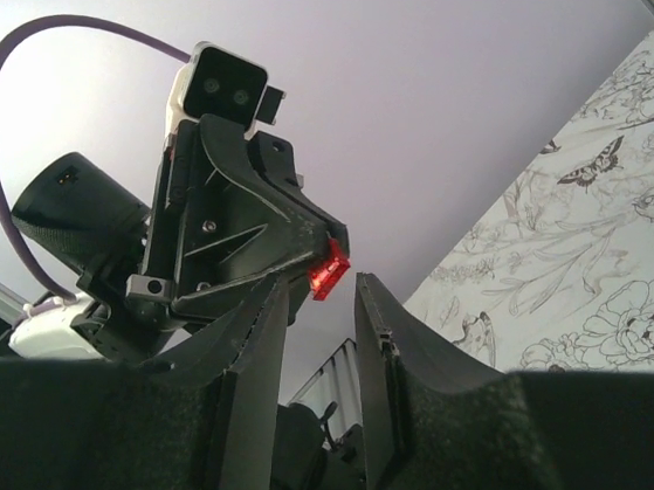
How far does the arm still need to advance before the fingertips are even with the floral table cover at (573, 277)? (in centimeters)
18.1
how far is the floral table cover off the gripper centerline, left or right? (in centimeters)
26.0 to the right
